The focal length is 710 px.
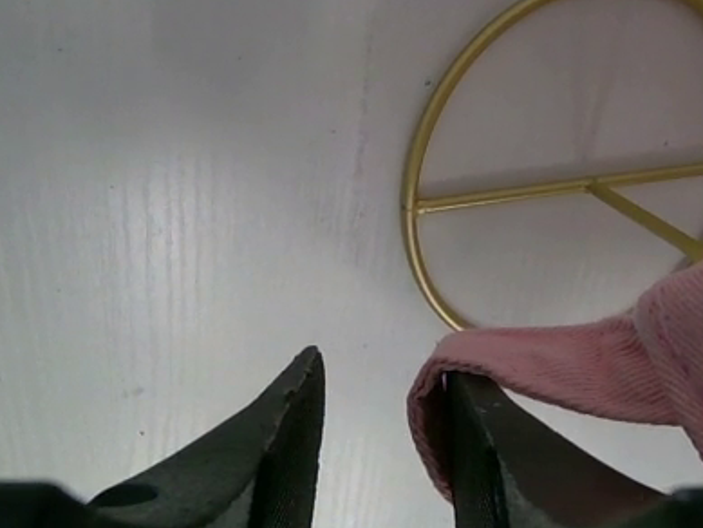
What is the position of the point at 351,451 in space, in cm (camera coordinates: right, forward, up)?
(0.0, 27.2, -7.2)

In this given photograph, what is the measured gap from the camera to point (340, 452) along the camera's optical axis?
0.888ft

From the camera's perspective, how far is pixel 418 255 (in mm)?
240

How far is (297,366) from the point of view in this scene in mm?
130

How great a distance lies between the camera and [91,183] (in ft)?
0.656

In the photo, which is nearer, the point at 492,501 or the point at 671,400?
the point at 492,501

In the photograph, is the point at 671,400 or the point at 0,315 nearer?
the point at 671,400

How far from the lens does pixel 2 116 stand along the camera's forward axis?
0.186m

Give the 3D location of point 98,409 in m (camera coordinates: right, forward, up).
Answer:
(-0.083, 0.232, -0.047)

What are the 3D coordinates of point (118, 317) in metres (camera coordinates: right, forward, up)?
(-0.072, 0.220, -0.016)

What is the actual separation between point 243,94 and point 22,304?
0.089 meters

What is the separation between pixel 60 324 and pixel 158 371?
1.35 inches

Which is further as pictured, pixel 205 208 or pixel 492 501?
pixel 205 208

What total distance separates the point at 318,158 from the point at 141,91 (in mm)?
54

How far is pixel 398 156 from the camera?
0.223m

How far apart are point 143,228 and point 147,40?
54 millimetres

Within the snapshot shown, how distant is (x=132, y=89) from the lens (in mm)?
192

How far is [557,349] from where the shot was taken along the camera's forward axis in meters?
0.146

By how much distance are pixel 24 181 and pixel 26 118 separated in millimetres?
18

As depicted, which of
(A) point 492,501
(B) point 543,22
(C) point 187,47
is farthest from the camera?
(B) point 543,22

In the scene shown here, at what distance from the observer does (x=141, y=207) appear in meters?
0.207

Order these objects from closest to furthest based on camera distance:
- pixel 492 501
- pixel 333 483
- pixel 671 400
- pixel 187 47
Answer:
1. pixel 492 501
2. pixel 671 400
3. pixel 187 47
4. pixel 333 483

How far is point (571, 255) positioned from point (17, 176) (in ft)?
0.611
